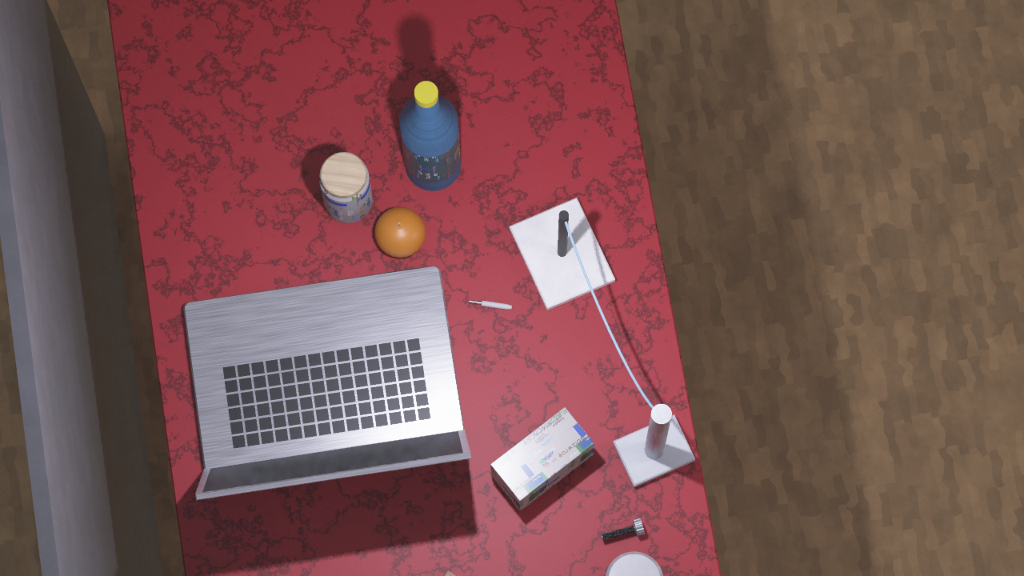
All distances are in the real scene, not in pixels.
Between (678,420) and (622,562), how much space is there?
0.250 metres

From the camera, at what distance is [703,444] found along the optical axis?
484.9cm

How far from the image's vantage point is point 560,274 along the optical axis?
400.8 cm

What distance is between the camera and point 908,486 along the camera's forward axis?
4.830 meters

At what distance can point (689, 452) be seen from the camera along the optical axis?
12.938 ft

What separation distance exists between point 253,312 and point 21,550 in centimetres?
100.0

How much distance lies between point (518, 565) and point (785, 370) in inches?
42.48

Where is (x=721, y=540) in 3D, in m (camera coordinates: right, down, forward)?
(0.336, 0.405, 4.808)

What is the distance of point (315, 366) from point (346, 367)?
0.041 m

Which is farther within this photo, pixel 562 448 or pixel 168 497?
pixel 168 497

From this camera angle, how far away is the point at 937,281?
4.919 m

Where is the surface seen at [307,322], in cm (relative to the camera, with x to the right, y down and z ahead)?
(-27.2, 4.5, 399.5)

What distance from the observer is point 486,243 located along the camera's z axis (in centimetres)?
403.5

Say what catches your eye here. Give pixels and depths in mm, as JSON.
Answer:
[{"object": "bolt", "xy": [626, 530], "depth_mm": 3916}, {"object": "box", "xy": [542, 458], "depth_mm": 3886}]

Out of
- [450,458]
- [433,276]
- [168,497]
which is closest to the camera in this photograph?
[450,458]

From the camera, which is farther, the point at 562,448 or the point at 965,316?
the point at 965,316

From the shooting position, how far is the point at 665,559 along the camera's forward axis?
392.1cm

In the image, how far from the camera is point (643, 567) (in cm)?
380.8
